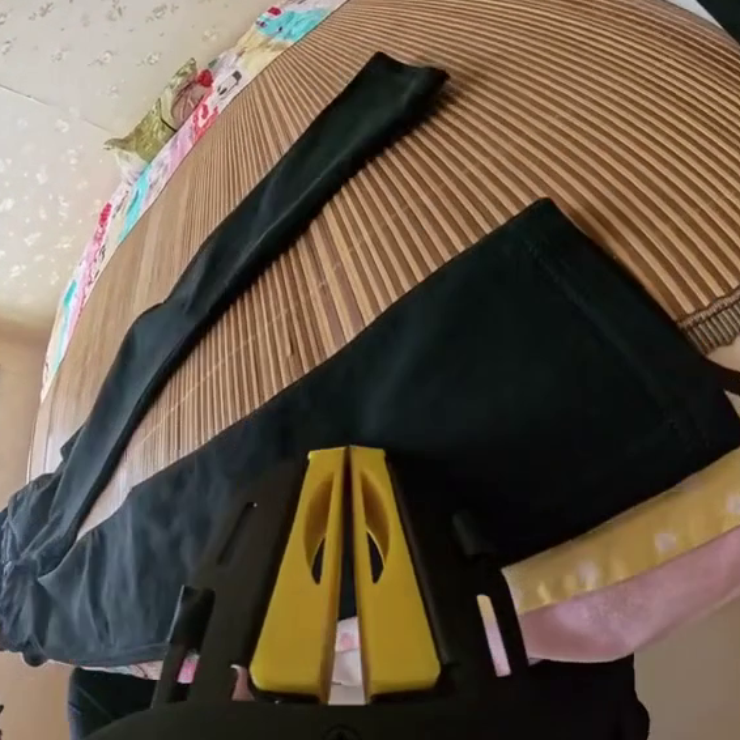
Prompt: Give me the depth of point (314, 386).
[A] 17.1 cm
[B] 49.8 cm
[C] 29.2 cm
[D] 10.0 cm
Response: A

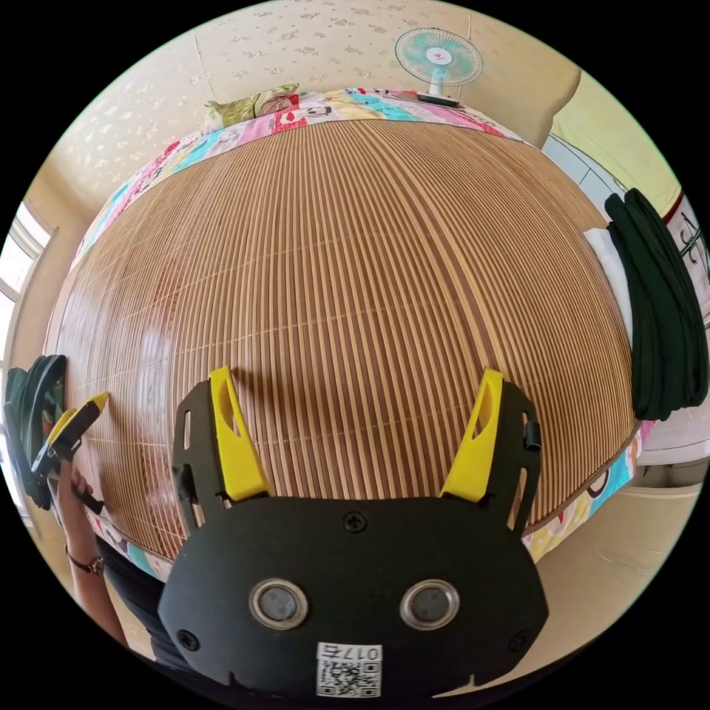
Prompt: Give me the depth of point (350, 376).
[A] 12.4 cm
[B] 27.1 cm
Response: A

